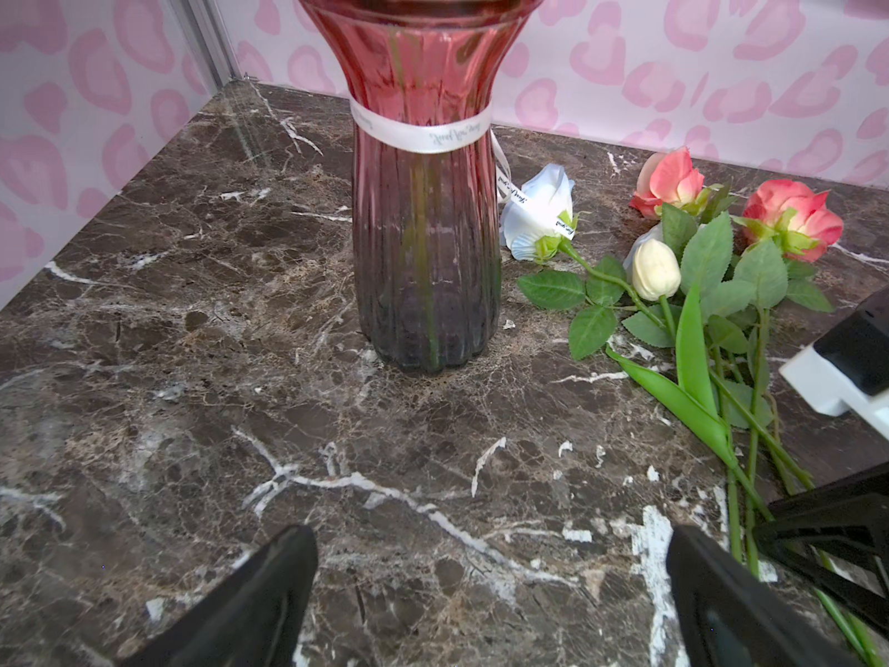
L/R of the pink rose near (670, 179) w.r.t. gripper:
right
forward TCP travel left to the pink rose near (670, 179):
32.3 centimetres
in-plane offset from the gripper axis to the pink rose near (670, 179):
right by 17.6 centimetres / up by 4.8 centimetres
